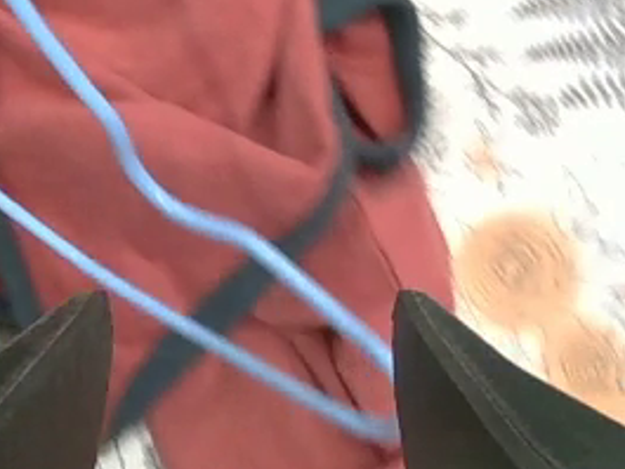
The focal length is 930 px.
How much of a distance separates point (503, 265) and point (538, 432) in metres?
0.260

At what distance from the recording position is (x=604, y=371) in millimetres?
338

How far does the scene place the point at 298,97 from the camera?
0.280 m

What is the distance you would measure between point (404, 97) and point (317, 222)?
0.244 feet

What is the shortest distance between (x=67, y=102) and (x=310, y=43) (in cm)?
7.7

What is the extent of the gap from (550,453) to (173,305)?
21.5 cm

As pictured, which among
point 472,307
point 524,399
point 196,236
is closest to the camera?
point 524,399

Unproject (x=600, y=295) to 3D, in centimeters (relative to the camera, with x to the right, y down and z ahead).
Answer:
(10.4, 2.2, 34.4)

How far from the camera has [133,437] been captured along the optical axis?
0.328 meters

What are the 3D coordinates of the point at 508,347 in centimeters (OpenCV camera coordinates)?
(7.0, 4.0, 33.9)

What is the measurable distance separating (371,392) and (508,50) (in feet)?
0.513

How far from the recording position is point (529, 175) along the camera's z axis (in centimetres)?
35.2

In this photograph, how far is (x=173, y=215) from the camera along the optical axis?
274mm

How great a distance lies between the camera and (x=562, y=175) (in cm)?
35.3

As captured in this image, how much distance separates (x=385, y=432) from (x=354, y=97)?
11.5 cm

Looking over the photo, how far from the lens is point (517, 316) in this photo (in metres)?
0.341

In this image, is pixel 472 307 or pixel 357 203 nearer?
pixel 357 203

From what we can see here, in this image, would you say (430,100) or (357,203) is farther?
(430,100)

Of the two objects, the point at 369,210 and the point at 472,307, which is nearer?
the point at 369,210

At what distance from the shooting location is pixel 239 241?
273 millimetres

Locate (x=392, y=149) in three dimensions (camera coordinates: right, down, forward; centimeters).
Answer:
(2.6, -2.8, 30.3)

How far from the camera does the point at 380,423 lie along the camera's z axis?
0.927ft

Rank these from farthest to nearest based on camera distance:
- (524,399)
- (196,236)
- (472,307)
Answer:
(472,307) → (196,236) → (524,399)
